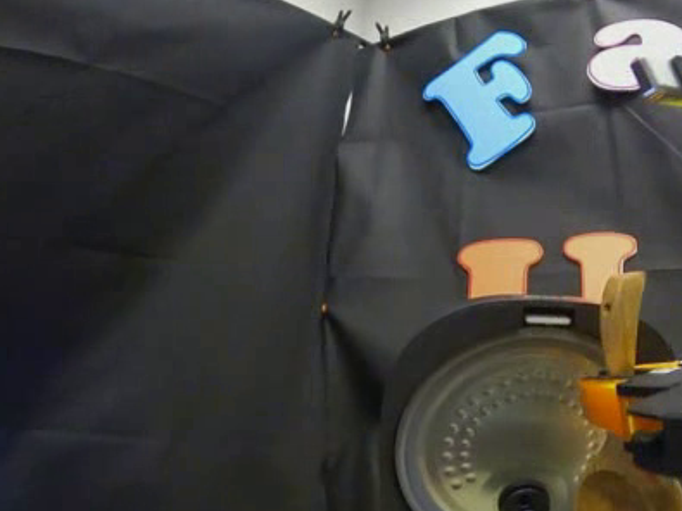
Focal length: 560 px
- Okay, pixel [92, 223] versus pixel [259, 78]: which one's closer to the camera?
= pixel [92, 223]
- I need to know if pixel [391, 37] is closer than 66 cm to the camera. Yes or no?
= No.
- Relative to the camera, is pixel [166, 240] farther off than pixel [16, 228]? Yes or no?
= Yes.
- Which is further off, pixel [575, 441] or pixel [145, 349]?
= pixel [145, 349]
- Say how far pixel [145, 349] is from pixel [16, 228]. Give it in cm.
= 31.3
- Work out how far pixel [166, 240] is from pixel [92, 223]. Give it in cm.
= 13.8
